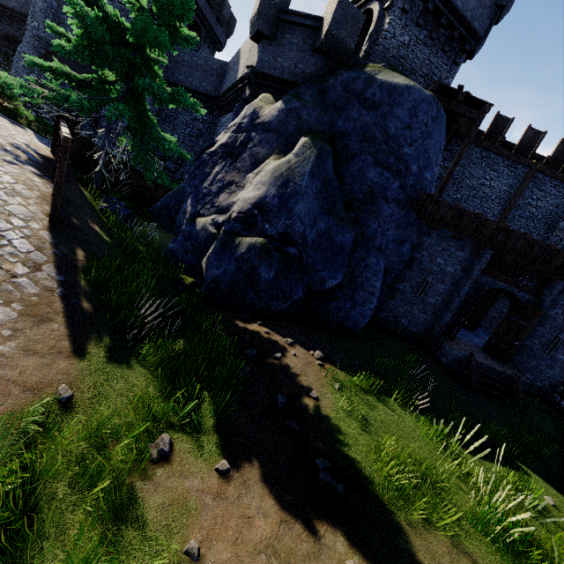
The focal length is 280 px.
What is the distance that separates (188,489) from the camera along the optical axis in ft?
11.8

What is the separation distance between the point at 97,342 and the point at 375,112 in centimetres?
1230

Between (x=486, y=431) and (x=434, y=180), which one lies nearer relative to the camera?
(x=486, y=431)

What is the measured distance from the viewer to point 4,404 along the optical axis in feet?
11.1

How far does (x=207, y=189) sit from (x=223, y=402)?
27.4 ft

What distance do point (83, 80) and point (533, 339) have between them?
20.5m

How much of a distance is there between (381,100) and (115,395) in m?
13.3

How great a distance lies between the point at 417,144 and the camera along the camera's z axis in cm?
1122

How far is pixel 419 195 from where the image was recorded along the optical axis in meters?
11.4

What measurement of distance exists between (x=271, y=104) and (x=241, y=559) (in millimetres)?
13755

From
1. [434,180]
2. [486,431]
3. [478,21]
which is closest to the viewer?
[486,431]

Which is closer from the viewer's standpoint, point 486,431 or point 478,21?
point 486,431

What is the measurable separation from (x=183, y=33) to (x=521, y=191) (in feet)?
63.7

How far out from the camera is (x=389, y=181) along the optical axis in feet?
35.7

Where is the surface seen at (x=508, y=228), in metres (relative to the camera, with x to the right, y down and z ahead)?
(8.88, -2.09, 11.04)

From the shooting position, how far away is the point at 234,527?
343cm

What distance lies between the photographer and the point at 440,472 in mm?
5441

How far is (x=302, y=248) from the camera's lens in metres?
9.24

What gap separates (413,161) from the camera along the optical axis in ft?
36.8

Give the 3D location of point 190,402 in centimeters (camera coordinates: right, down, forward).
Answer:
(-144, 190, 446)

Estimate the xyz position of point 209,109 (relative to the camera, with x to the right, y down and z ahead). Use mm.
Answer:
(-5926, -14042, 22984)

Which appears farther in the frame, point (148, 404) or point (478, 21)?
point (478, 21)

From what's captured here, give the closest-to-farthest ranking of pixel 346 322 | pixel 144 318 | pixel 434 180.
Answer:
pixel 144 318
pixel 346 322
pixel 434 180
